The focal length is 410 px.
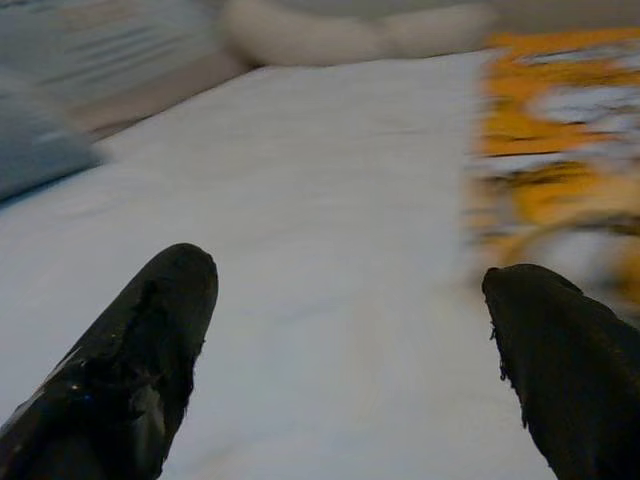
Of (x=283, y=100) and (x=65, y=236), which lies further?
(x=283, y=100)

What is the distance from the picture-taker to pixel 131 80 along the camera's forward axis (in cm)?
88.2

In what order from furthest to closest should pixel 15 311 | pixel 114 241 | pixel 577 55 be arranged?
pixel 577 55 → pixel 114 241 → pixel 15 311

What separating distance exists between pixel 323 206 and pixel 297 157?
0.538 feet

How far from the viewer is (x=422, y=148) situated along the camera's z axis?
54.7cm

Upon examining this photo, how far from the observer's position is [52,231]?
51.5 centimetres

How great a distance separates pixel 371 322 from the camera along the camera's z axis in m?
0.299

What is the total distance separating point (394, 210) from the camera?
0.424 meters

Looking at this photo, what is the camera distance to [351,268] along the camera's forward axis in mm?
356

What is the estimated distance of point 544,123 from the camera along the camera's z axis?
1.727 feet

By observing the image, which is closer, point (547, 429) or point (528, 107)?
point (547, 429)

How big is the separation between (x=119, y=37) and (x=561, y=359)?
1.032 m

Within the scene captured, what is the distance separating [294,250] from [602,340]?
335 mm

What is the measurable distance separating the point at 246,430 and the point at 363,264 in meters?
0.165

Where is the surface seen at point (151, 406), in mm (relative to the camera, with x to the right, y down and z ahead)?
(-27, 27, 66)

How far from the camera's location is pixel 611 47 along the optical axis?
0.784 metres

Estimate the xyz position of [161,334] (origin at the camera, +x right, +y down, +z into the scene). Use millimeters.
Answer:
(-27, 17, 71)

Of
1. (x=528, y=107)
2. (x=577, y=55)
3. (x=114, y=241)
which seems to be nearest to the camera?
(x=114, y=241)

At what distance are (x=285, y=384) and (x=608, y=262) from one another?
0.202m

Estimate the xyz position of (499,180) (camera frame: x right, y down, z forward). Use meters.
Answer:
(0.184, -0.059, 0.418)

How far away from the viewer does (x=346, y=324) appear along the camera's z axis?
0.303 m

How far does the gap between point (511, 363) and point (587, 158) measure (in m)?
0.406

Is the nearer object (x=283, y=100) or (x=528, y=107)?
(x=528, y=107)
